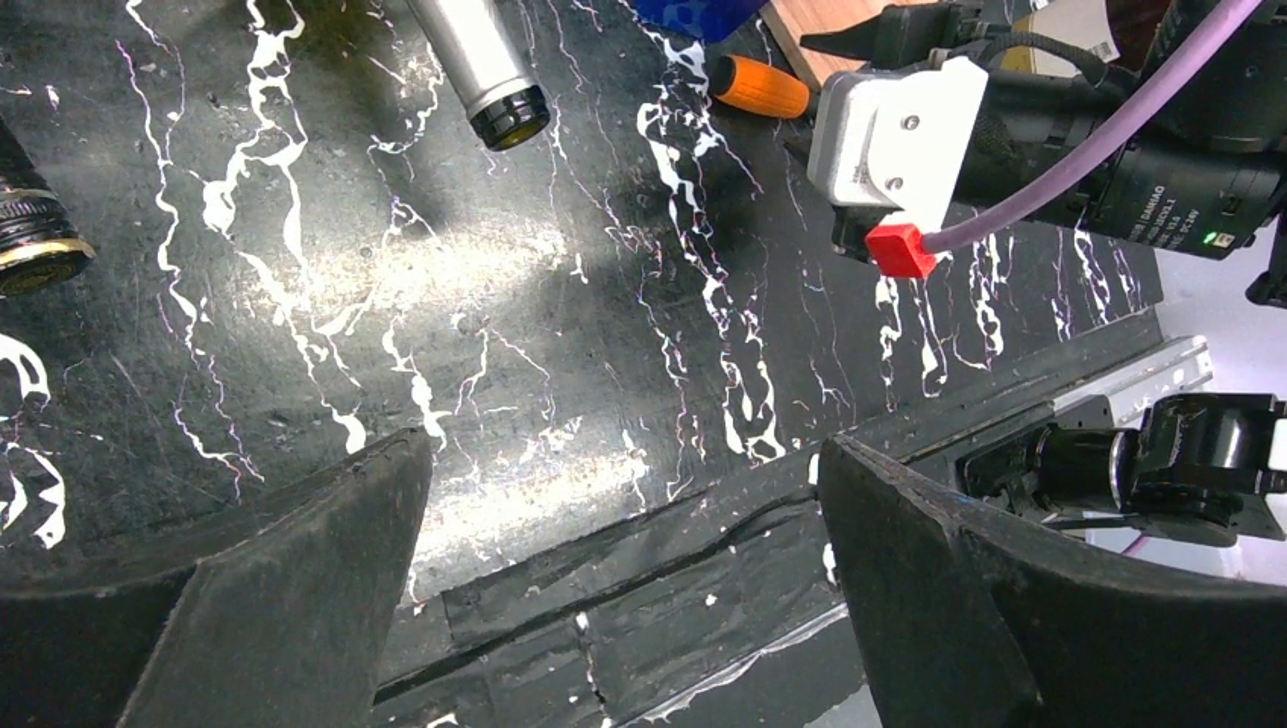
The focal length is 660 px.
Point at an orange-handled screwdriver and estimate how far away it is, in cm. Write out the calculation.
Pixel: (753, 87)
Endpoints: (752, 112), (768, 65)
Apparent size = √((768 − 752)² + (112 − 65)²) = 50 px
Physical size ≈ 2.7 cm
Depth = focal length × physical size / apparent size = 660 × 2.7 / 50 = 35.6 cm
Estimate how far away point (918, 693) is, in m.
0.10
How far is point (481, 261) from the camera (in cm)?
31.5
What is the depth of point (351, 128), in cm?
29.1
